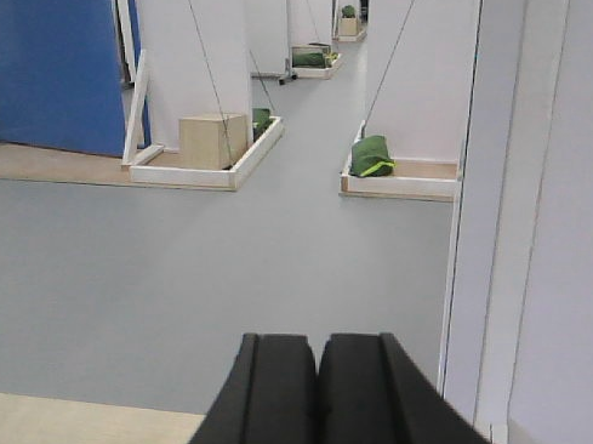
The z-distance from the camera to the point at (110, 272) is 2205 millimeters.
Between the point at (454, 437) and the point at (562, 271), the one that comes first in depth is the point at (454, 437).
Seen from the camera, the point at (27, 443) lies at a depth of 1400 millimeters.
